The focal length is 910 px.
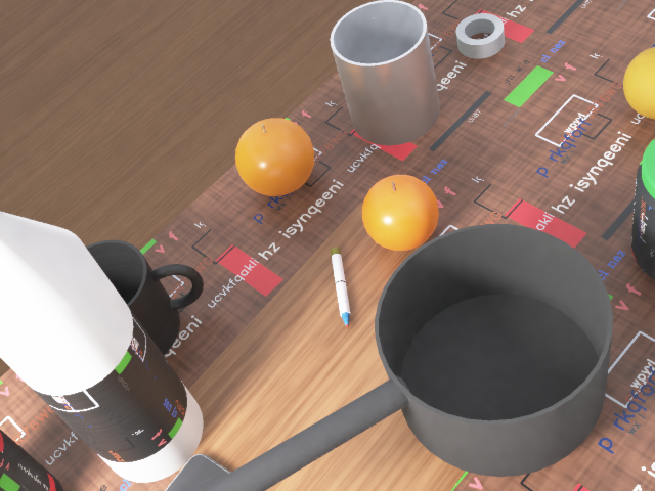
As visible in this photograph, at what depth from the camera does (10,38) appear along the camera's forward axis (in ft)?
9.08

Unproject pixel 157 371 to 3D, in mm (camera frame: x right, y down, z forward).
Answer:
(-127, 95, 680)

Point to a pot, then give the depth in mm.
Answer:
[476,358], 743 mm

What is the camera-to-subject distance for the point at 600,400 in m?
0.67

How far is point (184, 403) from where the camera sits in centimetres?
72.8

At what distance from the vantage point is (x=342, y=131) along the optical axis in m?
0.94

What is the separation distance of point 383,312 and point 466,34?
408 mm

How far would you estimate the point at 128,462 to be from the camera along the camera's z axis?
714 mm

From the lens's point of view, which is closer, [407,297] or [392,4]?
[407,297]

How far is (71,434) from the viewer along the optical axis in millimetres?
790

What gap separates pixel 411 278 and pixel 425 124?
0.24 meters

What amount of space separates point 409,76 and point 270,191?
0.559 ft

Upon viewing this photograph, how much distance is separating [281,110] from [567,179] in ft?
5.06

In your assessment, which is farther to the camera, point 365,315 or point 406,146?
point 406,146

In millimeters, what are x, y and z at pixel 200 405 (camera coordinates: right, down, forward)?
(-109, 137, 778)

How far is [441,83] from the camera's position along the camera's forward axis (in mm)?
948

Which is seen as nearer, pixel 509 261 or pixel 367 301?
pixel 509 261

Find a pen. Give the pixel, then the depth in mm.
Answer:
(341, 284), 810 mm

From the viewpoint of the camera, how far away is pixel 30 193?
91.94 inches

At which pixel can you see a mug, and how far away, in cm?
(392, 86), 84.8 cm
